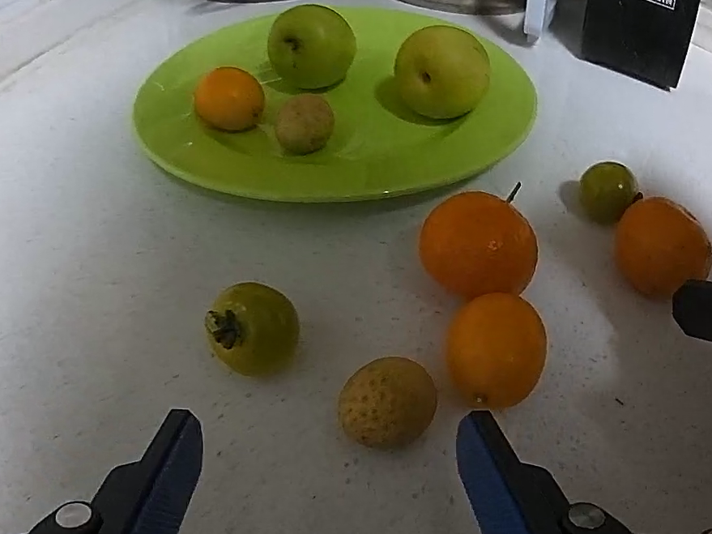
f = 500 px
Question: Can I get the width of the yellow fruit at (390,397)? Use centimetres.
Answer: 2.8 cm

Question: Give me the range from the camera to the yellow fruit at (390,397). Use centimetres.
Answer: 13.3 cm

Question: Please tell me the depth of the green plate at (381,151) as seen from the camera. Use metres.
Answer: 0.230 m

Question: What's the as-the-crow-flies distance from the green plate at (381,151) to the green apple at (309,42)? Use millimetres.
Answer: 76 mm

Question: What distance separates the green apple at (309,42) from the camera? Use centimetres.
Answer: 24.2 cm

